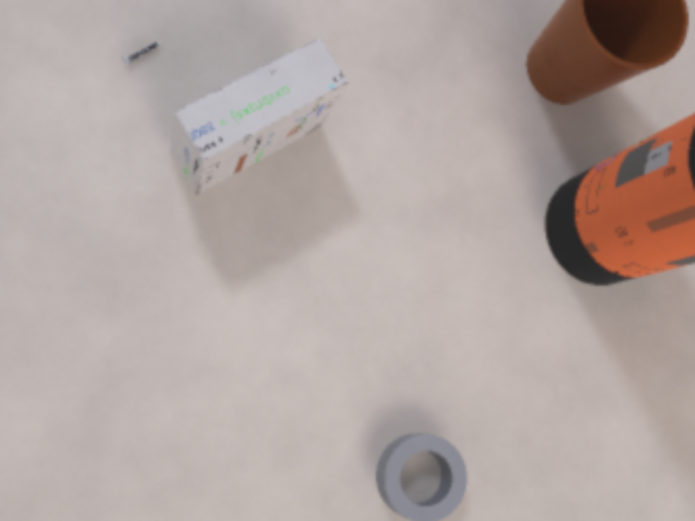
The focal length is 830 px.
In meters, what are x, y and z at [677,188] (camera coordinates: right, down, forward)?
(0.163, -0.035, 0.408)

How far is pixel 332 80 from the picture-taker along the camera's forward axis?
445 millimetres

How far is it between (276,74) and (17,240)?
6.72 inches

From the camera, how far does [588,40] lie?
47.2 cm

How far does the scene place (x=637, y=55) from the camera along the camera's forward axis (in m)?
0.52

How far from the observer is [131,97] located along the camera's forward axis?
0.49 meters

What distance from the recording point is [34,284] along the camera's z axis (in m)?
0.46

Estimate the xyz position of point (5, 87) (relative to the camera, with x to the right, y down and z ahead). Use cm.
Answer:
(-19.3, -9.7, 47.7)

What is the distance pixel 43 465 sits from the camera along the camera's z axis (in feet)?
1.47

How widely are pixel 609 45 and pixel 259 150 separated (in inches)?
9.68

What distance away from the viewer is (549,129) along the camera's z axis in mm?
555

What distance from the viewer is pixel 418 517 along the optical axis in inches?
18.57
